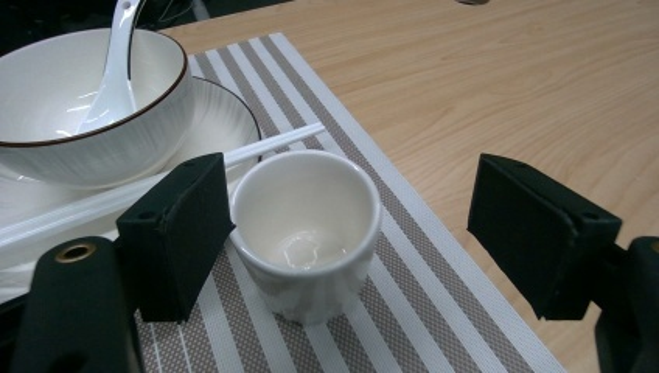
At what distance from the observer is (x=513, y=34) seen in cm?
36.6

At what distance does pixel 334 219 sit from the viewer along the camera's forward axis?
0.628 ft

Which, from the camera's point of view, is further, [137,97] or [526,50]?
[526,50]

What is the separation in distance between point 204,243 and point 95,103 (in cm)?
18.9

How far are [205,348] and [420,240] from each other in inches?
5.23

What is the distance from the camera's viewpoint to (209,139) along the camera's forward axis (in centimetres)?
24.8

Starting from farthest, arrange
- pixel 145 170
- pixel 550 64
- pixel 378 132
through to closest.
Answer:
pixel 550 64, pixel 378 132, pixel 145 170

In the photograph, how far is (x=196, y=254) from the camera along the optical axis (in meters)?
0.082

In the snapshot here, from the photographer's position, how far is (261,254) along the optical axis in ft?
0.599

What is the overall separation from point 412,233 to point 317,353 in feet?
0.293

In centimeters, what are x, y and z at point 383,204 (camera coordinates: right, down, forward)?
(3.6, 1.2, 22.2)

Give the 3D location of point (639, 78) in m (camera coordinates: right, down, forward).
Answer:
(0.295, -0.102, 0.317)

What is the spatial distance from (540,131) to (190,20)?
170.3 cm

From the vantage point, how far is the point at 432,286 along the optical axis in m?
0.188

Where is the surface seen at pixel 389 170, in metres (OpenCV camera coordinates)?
(0.044, -0.011, 0.241)

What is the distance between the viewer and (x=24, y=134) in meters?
0.196

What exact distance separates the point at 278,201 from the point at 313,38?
0.243 m

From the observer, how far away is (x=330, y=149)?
0.830ft

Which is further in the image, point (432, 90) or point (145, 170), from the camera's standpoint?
point (432, 90)

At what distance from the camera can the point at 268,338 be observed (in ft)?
0.559

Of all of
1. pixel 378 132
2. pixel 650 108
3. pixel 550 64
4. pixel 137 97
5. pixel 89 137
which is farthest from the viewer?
pixel 550 64

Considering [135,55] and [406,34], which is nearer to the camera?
[135,55]

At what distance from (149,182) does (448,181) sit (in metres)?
0.190
